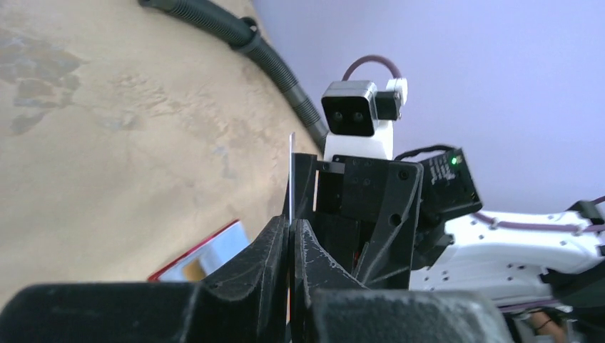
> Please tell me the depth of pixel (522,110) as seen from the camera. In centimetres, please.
~62.2 cm.
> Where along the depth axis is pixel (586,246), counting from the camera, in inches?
~13.5 in.
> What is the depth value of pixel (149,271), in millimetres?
~332 mm.
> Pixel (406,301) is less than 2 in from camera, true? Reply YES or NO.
YES.
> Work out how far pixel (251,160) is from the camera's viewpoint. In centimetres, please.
~54.3 cm.
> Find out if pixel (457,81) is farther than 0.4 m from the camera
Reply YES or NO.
YES.
